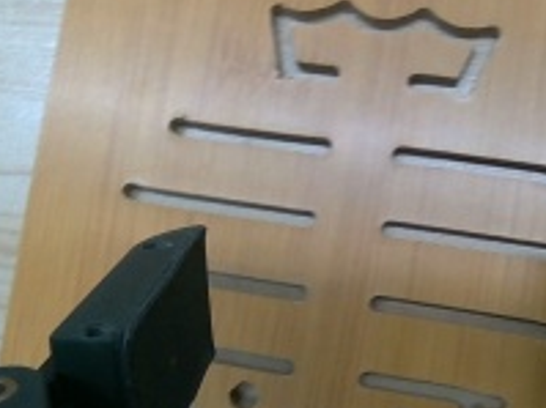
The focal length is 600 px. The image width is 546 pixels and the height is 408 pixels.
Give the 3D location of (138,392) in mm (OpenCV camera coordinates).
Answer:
(-15, 22, 70)

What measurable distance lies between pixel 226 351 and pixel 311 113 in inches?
2.09

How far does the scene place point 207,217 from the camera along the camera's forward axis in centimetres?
13.0

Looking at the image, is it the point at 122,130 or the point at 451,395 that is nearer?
the point at 451,395

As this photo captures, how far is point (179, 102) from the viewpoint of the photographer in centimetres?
13.4

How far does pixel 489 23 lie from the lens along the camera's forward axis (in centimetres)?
12.0

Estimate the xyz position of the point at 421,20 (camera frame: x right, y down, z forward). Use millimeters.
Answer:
(31, -38, 123)

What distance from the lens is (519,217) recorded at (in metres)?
0.114

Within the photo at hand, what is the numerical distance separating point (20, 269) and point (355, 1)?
0.094 meters

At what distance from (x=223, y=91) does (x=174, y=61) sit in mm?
13

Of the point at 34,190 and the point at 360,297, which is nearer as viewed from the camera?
the point at 360,297

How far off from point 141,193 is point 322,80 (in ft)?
0.152

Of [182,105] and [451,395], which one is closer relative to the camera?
[451,395]

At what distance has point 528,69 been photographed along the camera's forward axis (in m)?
0.117

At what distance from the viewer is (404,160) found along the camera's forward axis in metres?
0.121

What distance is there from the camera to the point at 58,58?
5.62 inches

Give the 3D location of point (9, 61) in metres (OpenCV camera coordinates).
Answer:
(-0.059, -0.032, 0.146)

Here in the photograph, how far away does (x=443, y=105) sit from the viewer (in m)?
0.120

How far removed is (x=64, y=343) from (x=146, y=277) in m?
0.015

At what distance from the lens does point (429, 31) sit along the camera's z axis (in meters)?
0.123

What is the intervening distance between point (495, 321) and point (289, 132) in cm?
5.8
